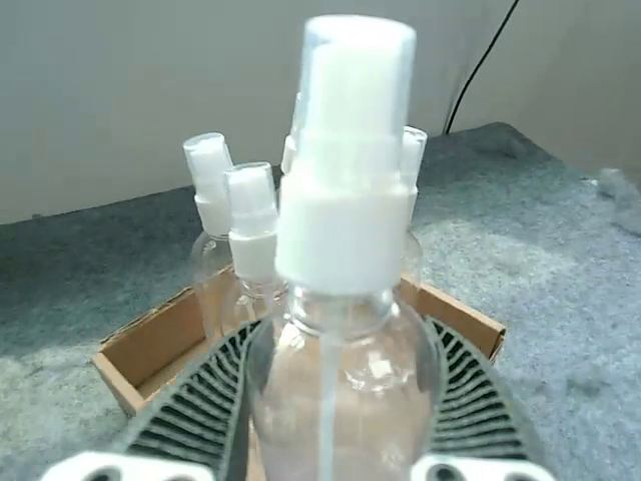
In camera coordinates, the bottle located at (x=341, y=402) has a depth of 9.0 cm.
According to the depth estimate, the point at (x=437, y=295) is 26.3 cm from the camera.
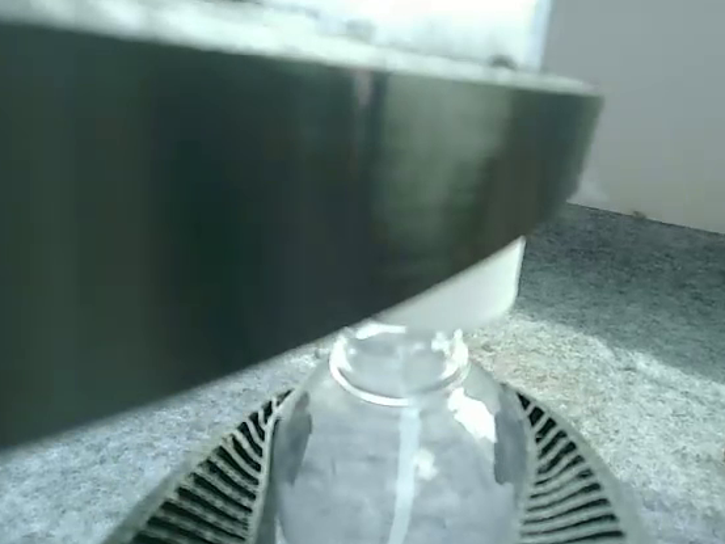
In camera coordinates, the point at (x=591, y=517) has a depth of 8.6 cm.
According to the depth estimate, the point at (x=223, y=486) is 9.0 cm from the camera.
